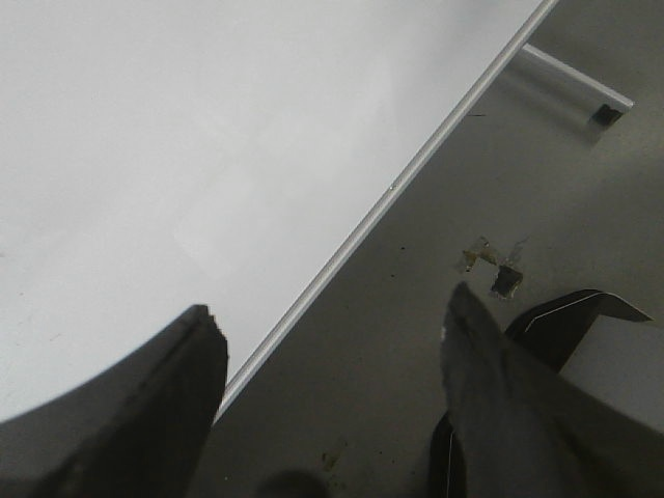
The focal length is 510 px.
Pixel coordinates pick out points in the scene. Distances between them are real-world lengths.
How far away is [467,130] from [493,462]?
1120mm

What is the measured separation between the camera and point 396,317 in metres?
1.037

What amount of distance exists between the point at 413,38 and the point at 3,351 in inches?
14.90

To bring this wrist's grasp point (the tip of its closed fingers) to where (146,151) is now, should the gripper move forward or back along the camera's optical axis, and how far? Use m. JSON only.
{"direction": "forward", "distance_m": 0.215}

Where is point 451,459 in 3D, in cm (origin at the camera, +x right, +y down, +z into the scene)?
(19.7, 38.3, 85.3)

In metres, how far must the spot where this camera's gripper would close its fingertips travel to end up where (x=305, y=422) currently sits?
0.938

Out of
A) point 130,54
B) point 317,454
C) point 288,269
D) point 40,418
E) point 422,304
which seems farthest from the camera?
point 422,304

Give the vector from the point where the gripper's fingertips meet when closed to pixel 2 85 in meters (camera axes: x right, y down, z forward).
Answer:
(-0.175, -0.109, 0.158)

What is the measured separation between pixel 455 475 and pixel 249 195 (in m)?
0.674

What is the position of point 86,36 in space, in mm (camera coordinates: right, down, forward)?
(-138, -107, 289)

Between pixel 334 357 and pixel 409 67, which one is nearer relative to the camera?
pixel 409 67

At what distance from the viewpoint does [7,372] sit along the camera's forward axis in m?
0.330

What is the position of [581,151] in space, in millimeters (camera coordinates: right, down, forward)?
(530, -161, 1098)

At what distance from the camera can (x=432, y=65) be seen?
0.459 meters

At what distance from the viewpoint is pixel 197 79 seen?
13.15 inches

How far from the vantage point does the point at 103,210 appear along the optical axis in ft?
1.078

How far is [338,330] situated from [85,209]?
766 mm

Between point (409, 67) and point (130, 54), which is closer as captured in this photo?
point (130, 54)

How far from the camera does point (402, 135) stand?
0.468m

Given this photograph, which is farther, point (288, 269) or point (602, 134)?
point (602, 134)

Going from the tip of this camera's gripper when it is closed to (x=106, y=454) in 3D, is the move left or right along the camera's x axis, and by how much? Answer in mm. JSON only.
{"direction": "left", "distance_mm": 26}

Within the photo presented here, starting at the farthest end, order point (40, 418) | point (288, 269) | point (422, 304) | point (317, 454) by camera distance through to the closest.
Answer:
point (422, 304)
point (317, 454)
point (288, 269)
point (40, 418)

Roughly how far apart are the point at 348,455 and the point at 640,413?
53.1 centimetres

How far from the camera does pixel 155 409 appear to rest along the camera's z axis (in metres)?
0.078

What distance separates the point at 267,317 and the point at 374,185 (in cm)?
15.3

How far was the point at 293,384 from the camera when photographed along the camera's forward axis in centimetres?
101.1

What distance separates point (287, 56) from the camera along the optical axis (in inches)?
14.45
